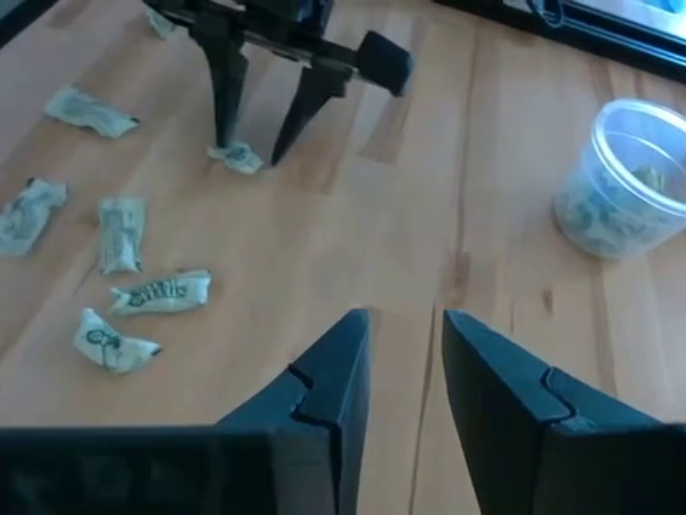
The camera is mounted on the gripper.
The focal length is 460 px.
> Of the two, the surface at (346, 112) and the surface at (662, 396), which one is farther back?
the surface at (346, 112)
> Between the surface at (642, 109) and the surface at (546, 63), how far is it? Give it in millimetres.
199 millimeters
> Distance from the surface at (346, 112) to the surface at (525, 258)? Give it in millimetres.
191 millimeters
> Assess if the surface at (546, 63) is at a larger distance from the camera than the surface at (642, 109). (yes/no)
yes
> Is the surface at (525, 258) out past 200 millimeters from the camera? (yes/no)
yes
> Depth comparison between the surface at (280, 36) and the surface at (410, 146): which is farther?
the surface at (410, 146)
